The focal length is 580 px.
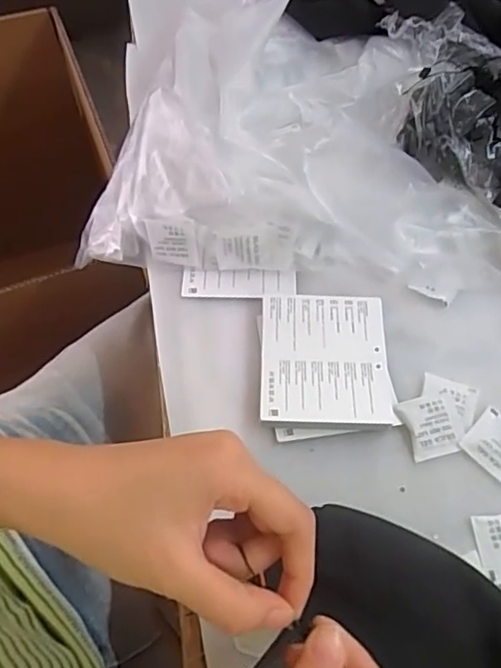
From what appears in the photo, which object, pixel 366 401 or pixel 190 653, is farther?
pixel 366 401

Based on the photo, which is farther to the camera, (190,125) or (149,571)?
(190,125)

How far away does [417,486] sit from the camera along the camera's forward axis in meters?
0.390

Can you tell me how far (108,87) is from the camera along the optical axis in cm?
184.0

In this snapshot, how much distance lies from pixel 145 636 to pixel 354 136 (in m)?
0.389

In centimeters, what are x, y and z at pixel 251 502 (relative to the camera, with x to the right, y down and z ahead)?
(0.1, 7.0, 24.9)

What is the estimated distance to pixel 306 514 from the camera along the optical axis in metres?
0.257

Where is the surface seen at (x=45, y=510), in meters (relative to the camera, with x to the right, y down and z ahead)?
(-0.085, 0.073, 0.251)

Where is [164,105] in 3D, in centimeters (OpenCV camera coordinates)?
(-7.2, -19.1, 47.2)

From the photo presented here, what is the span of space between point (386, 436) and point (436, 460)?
36mm

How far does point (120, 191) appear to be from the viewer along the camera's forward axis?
1.537 feet

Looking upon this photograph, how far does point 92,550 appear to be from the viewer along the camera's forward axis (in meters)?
0.247

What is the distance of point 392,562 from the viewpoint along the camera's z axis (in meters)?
0.340

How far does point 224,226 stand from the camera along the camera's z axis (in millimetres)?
433

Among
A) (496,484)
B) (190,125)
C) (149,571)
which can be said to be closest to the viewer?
(149,571)

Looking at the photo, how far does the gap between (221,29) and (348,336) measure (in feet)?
1.047

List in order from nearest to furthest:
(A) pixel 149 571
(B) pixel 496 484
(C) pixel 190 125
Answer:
(A) pixel 149 571
(B) pixel 496 484
(C) pixel 190 125

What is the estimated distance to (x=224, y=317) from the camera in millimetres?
444

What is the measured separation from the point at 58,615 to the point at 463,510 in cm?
26.0

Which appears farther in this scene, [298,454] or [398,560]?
[298,454]

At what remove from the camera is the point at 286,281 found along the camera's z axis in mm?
453

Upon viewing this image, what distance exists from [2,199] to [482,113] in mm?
885

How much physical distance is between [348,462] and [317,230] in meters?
0.176
